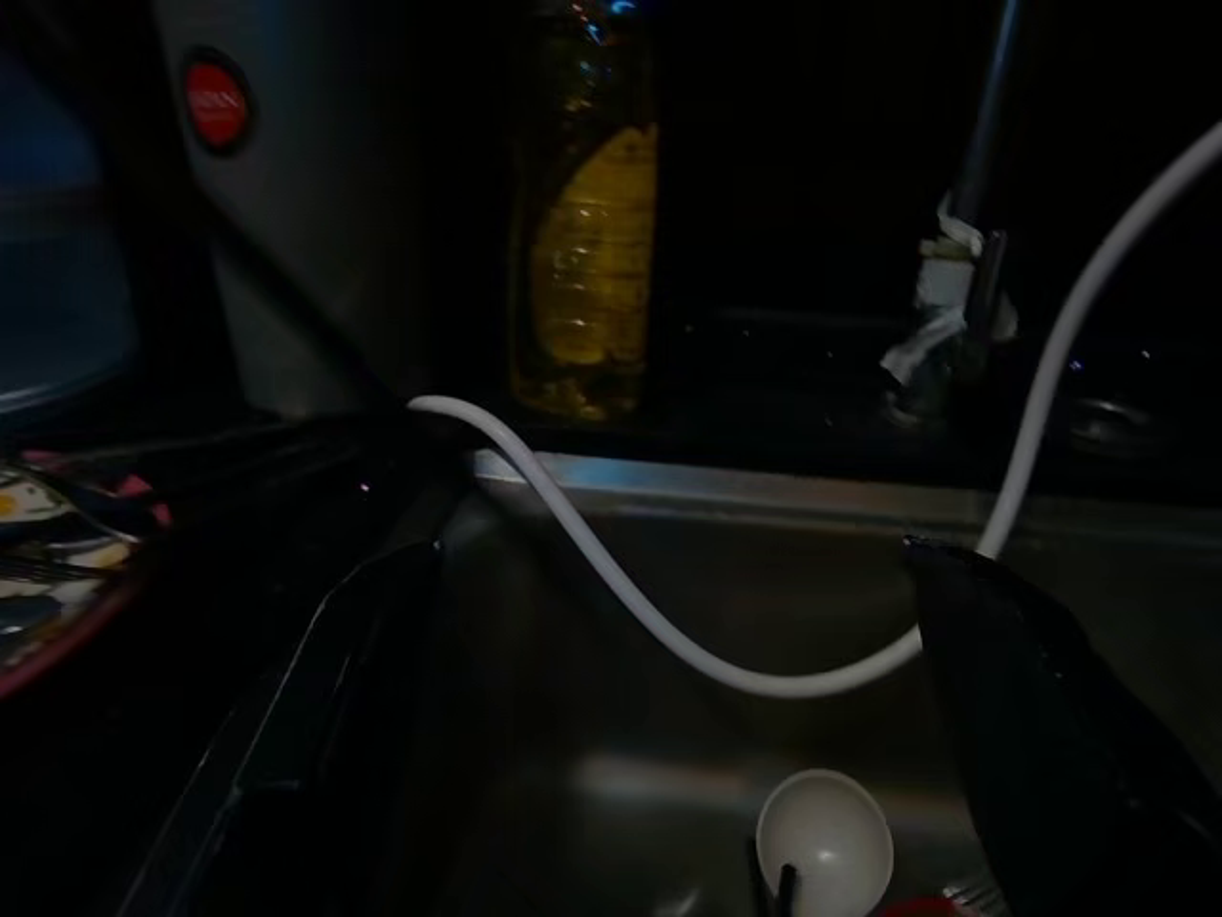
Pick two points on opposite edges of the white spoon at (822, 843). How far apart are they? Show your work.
True size ≈ 7.4 cm
Edges: (757, 843), (892, 843)
Size in the image = 892 − 757 = 135 px
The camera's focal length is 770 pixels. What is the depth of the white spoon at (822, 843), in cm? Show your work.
Depth = focal length × true size ÷ size in the image = 770 × 7.4 ÷ 135 = 42.2 cm
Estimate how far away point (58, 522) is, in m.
0.277
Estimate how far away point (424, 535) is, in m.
0.366
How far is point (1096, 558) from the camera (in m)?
0.402
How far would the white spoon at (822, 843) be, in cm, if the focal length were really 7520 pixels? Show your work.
Depth = focal length × true size ÷ size in the image = 7520 × 7.4 ÷ 135 = 412.2 cm
